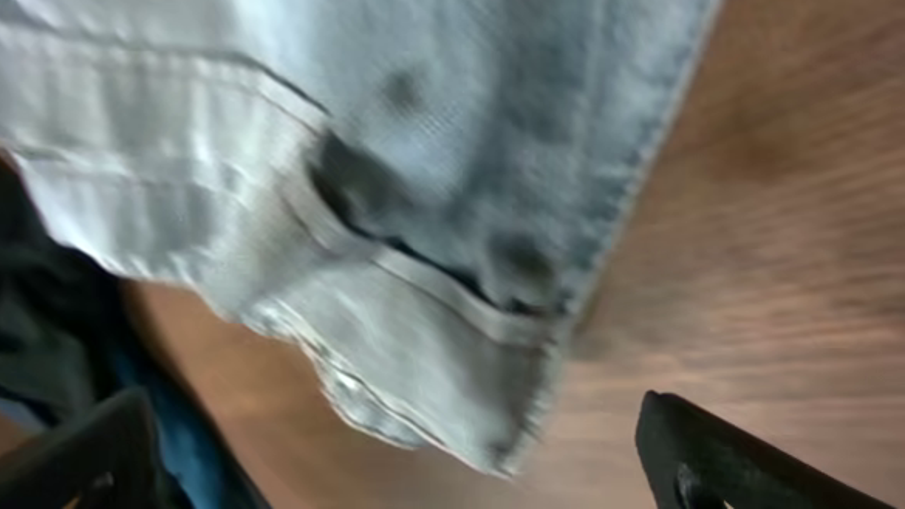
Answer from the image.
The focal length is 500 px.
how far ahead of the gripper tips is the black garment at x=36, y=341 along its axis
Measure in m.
0.206 metres
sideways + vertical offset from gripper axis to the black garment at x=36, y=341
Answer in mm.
left: 258 millimetres / down: 141 millimetres
